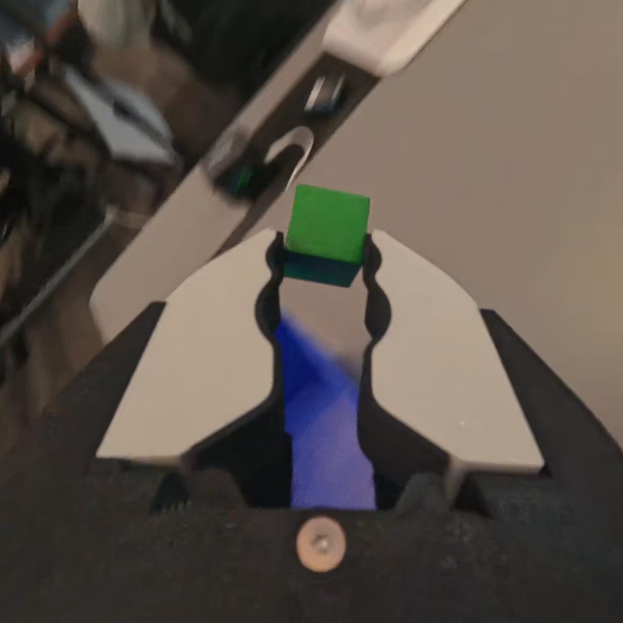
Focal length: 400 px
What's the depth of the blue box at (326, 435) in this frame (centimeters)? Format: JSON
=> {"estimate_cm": 38.1}
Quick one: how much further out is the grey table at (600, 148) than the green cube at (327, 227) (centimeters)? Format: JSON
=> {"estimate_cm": 19.6}
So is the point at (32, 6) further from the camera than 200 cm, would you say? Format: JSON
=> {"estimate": false}
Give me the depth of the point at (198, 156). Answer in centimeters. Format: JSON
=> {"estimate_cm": 182.8}
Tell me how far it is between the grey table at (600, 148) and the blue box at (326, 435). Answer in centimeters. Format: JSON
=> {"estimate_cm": 34.7}
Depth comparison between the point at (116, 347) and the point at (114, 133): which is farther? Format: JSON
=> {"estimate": "point at (114, 133)"}
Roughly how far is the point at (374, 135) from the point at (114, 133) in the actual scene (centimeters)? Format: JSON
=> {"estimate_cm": 150.7}
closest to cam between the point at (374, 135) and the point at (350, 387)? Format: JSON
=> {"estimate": "point at (350, 387)"}
